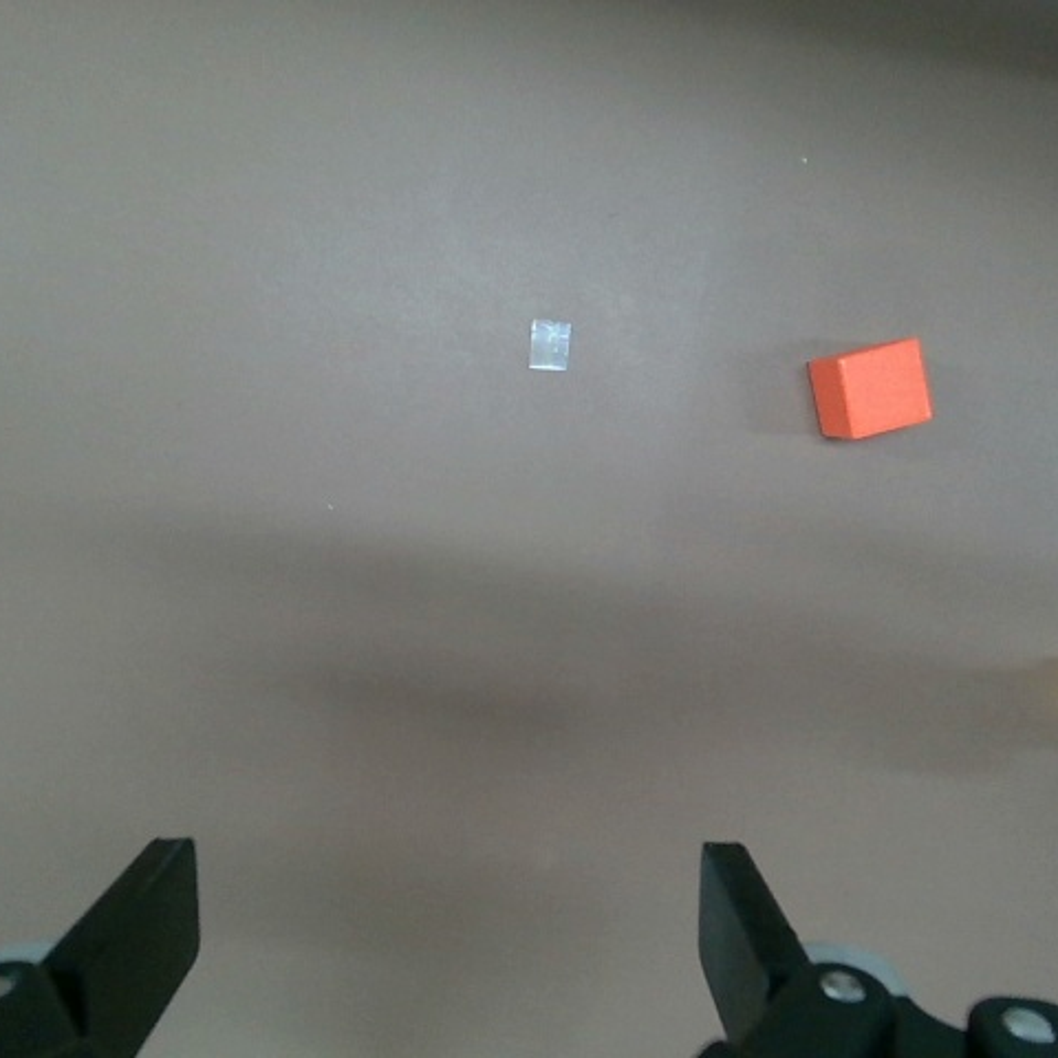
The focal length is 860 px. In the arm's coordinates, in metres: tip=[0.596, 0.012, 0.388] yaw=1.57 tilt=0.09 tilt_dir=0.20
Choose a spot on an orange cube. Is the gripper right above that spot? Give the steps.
Orange cube: pixel (873, 391)
Where the gripper would land: (478, 527)
Offset right in the image ~ 0.234 m
Offset up in the image ~ 0.084 m
Image right, in the arm's axes = (cos(yaw), sin(yaw)) = (cos(1.57), sin(1.57)) = (0.001, 1.000)
Image up, in the arm's axes = (-sin(yaw), cos(yaw)) = (-1.000, 0.001)
Move = offset right * image right + offset up * image up = 0.234 * (0.001, 1.000) + 0.084 * (-1.000, 0.001) = (-0.084, 0.234) m
Goal = tip + move = (0.596, 0.012) + (-0.084, 0.234) = (0.512, 0.246) m
Length of the move = sqrt((-0.084)**2 + 0.234**2) = 0.249 m
Lined up (within 0.02 m)? 0.249 >= 0.02, so no
